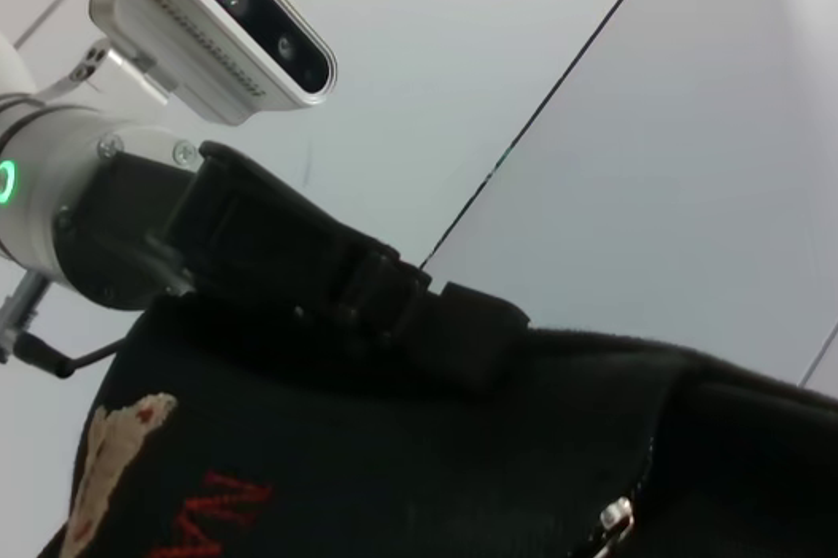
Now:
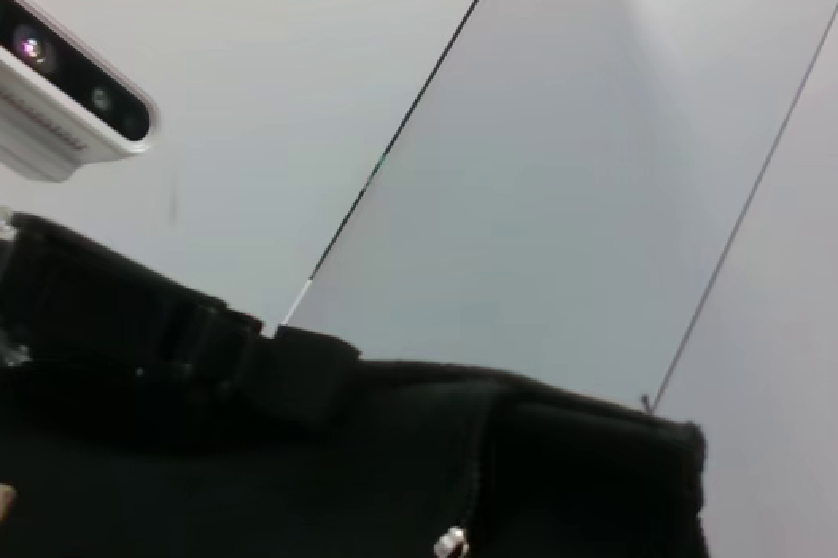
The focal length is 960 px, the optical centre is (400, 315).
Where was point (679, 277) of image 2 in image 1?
[815, 295]
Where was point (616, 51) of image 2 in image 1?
[768, 57]
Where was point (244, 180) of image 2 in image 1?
[372, 155]
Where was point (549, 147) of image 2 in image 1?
[687, 149]
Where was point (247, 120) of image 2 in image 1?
[382, 95]
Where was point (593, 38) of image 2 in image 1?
[746, 42]
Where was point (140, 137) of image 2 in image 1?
[317, 90]
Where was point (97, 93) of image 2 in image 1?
[282, 41]
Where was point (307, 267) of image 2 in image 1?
[425, 250]
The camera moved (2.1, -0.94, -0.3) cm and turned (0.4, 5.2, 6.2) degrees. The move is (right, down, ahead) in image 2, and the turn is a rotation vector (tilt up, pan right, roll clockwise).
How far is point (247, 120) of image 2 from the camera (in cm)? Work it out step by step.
In image 1: (382, 95)
Lens distortion: small
With the camera's turn undone = (382, 95) rotated by (-0.4, -5.2, -6.2) degrees = (271, 109)
Disparity in x = 271 - 247 = 24 px
Pixels from centre = 271 - 400 = -129 px
Depth = (focal length * move right - pixels from centre * move ahead) / disparity = (960 * 2.1 - (-129) * (-0.3)) / 24 = (2016 - 38.7) / 24 = 1977.3 / 24 = 82.4 cm
